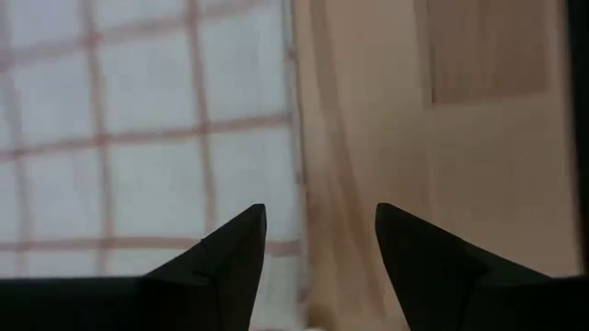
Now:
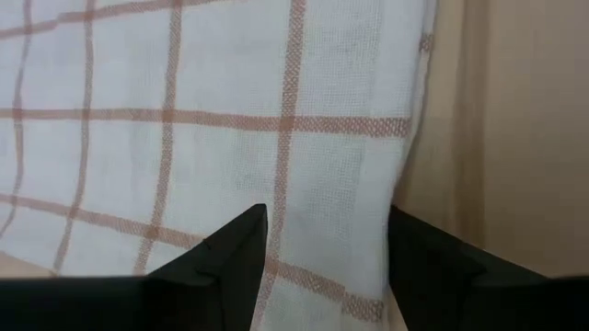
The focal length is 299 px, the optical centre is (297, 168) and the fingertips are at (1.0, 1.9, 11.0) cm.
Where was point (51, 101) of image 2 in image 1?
out of view
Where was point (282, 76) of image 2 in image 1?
[190, 89]
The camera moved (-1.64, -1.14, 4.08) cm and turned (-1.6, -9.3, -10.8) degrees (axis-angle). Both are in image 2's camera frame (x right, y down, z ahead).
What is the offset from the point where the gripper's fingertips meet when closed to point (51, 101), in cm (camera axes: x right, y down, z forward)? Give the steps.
In image 1: out of view, so can't triangulate
Depth by eye ≈ 17.7 cm
Right of the camera ≈ -14.8 cm
Down from the camera ≈ -4.0 cm
Offset = (right, down, depth) − fingertips = (-14.8, -4.0, 17.7) − (1.0, 1.9, 11.0) = (-15.8, -5.9, 6.7) cm
Between the fingers? no
